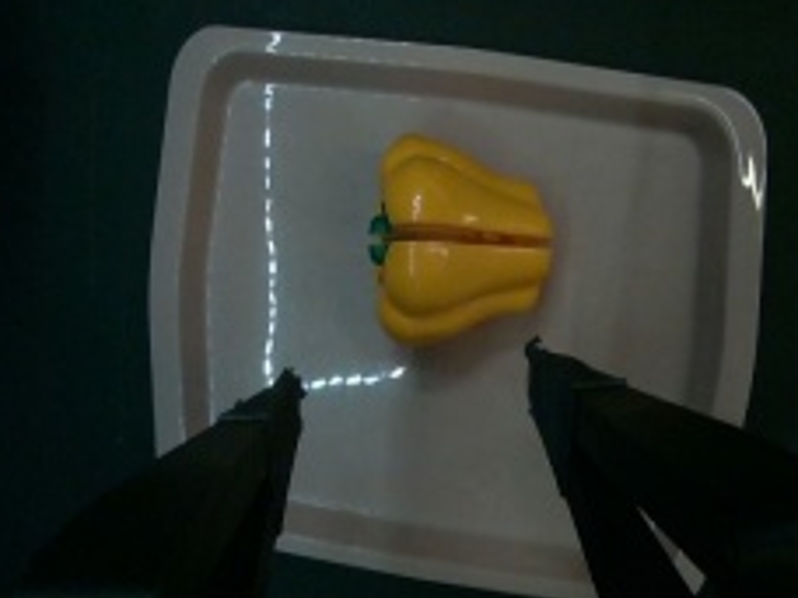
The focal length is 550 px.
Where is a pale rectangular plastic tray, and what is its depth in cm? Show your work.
Position in the image: (432, 463)
Opposite edges: (153, 279), (751, 353)
Apparent span = √((751 − 153)² + (353 − 279)²) = 603 px
Physical span ≈ 22.3 cm
Distance from the camera = focal length × physical span ÷ apparent span = 550 × 22.3 ÷ 603 = 20.3 cm
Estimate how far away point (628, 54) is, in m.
0.197
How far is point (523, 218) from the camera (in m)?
0.182
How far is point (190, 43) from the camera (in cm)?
20.1
